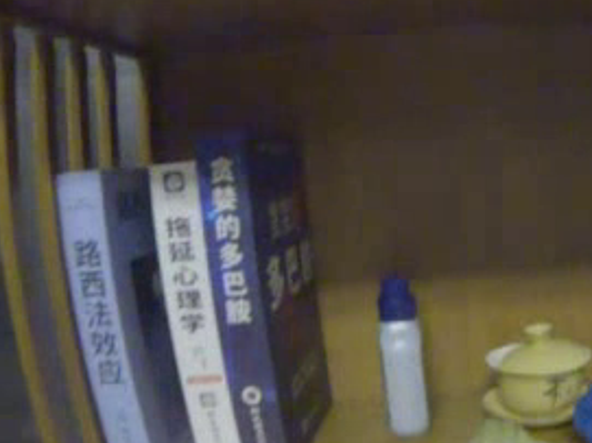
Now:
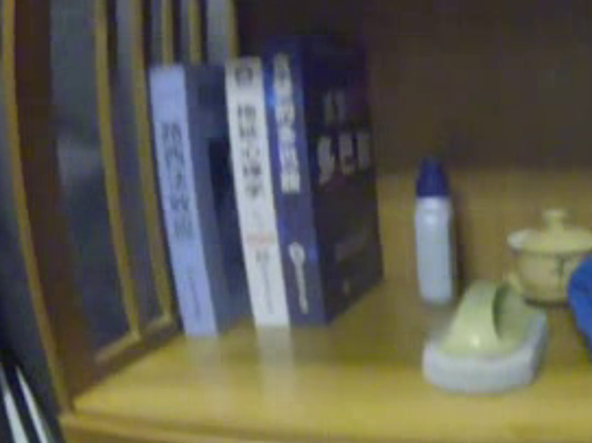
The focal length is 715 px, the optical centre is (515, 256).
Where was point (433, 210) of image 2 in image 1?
[401, 334]
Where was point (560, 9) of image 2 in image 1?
[520, 90]
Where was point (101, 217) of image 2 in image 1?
out of view
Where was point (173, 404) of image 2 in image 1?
out of view
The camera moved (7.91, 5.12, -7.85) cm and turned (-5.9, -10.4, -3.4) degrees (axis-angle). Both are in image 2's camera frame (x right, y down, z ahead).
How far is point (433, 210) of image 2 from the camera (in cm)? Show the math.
In image 1: (401, 334)
Lens distortion: too large to triangulate
Depth: about 60.8 cm
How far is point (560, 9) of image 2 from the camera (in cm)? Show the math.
In image 1: (520, 90)
Lens distortion: too large to triangulate
Depth: about 64.7 cm
